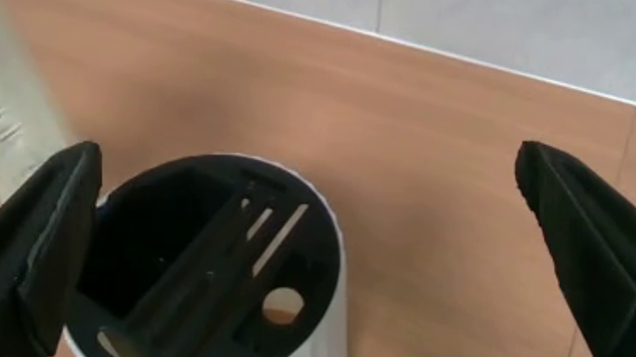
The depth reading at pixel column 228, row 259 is 28.8 centimeters.
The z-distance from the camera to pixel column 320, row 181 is 59.0 centimeters.
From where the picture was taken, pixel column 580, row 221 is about 11.5 centimeters away.
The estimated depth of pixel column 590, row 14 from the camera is 57.6 centimeters.
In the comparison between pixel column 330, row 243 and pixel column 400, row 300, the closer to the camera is pixel column 330, row 243.
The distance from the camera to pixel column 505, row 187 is 57.3 centimeters.
